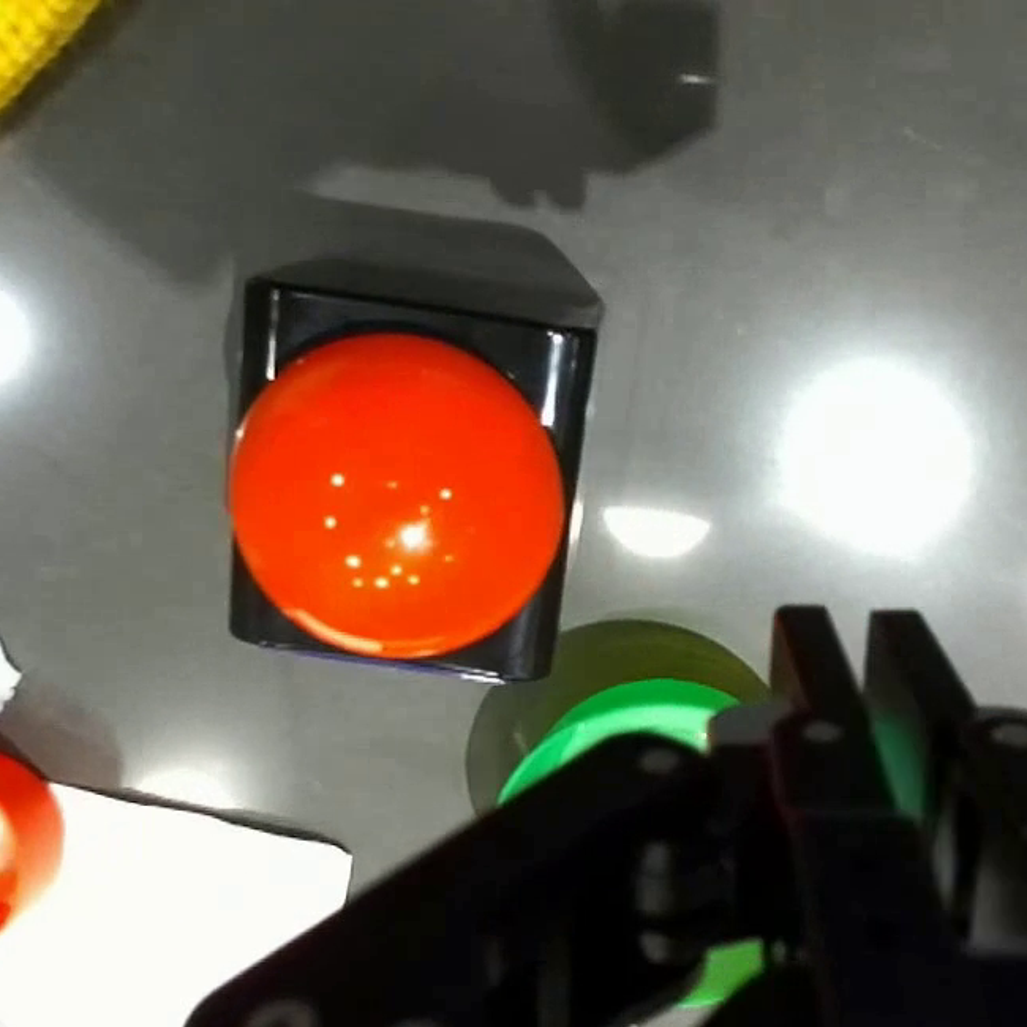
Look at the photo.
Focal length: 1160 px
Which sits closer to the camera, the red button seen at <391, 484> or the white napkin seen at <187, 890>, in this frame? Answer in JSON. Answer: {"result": "red button"}
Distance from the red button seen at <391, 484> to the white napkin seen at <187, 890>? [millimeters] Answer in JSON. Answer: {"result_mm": 254}
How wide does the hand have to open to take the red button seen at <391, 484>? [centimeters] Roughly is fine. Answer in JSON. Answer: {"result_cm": 9}
